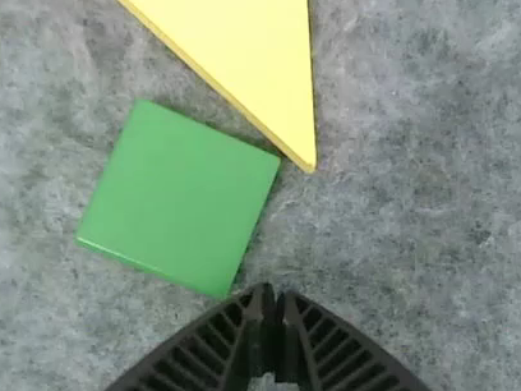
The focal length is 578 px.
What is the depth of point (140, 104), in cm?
12.9
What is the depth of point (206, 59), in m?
0.135
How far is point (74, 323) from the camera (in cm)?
13.0
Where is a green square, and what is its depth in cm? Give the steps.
Position in the image: (178, 197)
Opposite edges: (105, 168), (252, 231)
Size in pixels = √((252 - 105)² + (231 - 168)²) = 160 px
Real size ≈ 3.4 cm
Depth = focal length × real size / size in pixels = 578 × 3.4 / 160 = 12.3 cm
